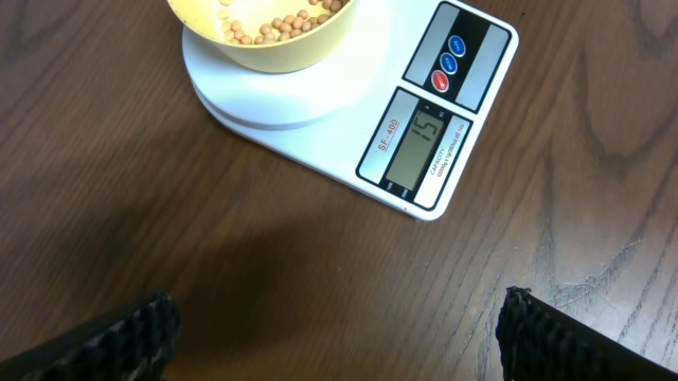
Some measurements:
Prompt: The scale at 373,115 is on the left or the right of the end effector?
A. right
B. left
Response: A

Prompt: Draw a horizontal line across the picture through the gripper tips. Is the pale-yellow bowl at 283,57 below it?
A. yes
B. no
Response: B

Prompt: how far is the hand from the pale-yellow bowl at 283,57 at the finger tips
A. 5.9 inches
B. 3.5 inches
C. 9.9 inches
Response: A

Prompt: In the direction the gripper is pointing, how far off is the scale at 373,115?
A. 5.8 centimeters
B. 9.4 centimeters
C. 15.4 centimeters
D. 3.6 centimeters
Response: C

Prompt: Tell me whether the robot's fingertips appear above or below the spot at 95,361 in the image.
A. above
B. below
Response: A

